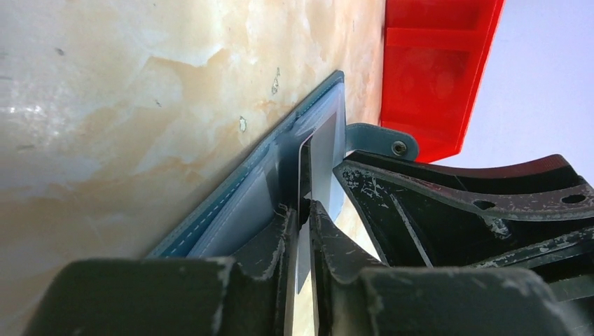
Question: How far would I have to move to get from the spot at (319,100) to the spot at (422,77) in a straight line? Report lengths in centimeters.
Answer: About 14.4 cm.

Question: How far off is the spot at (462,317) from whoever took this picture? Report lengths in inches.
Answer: About 1.2 in.

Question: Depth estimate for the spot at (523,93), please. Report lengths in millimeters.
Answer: About 628 mm.

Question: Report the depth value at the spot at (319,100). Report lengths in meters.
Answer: About 0.157 m.

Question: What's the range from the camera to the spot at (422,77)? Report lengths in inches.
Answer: About 10.1 in.

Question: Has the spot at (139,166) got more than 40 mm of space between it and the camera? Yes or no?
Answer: Yes.

